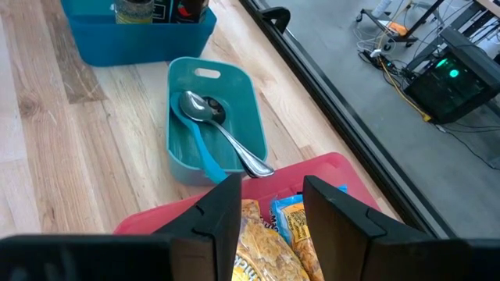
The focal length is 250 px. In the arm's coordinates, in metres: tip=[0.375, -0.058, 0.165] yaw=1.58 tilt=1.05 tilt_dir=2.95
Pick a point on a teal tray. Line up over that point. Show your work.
Teal tray: pixel (230, 88)
Going straight down, the gripper lands at: (197, 267)
Error right in the image ≈ 0.010 m
Error up in the image ≈ 0.221 m
Image right, in the arm's axes = (cos(yaw), sin(yaw)) = (cos(1.58), sin(1.58)) = (-0.009, 1.000)
Image up, in the arm's axes = (-sin(yaw), cos(yaw)) = (-1.000, -0.009)
Move = error right · image right + error up · image up = 0.010 · (-0.009, 1.000) + 0.221 · (-1.000, -0.009) = (-0.221, 0.008) m
Goal = tip + move = (0.375, -0.058) + (-0.221, 0.008) = (0.154, -0.050) m
Length of the move = √((-0.221)² + 0.008²) = 0.221 m
Lined up before the move (within 0.02 m)? 0.221 ≥ 0.02, so no
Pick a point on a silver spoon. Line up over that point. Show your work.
Silver spoon: pixel (195, 108)
Going straight down, the gripper lands at: (197, 267)
Error right in the image ≈ -0.030 m
Error up in the image ≈ 0.178 m
Image right, in the arm's axes = (cos(yaw), sin(yaw)) = (cos(1.58), sin(1.58)) = (-0.009, 1.000)
Image up, in the arm's axes = (-sin(yaw), cos(yaw)) = (-1.000, -0.009)
Move = error right · image right + error up · image up = -0.030 · (-0.009, 1.000) + 0.178 · (-1.000, -0.009) = (-0.178, -0.032) m
Goal = tip + move = (0.375, -0.058) + (-0.178, -0.032) = (0.197, -0.090) m
Length of the move = √((-0.178)² + (-0.032)²) = 0.181 m
Lined up before the move (within 0.02 m)? 0.181 ≥ 0.02, so no
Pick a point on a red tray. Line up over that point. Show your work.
Red tray: pixel (330, 167)
Going straight down, the gripper lands at: (197, 267)
Error right in the image ≈ 0.133 m
Error up in the image ≈ 0.106 m
Image right, in the arm's axes = (cos(yaw), sin(yaw)) = (cos(1.58), sin(1.58)) = (-0.009, 1.000)
Image up, in the arm's axes = (-sin(yaw), cos(yaw)) = (-1.000, -0.009)
Move = error right · image right + error up · image up = 0.133 · (-0.009, 1.000) + 0.106 · (-1.000, -0.009) = (-0.107, 0.132) m
Goal = tip + move = (0.375, -0.058) + (-0.107, 0.132) = (0.268, 0.074) m
Length of the move = √((-0.107)² + 0.132²) = 0.170 m
Lined up before the move (within 0.02 m)? 0.170 ≥ 0.02, so no
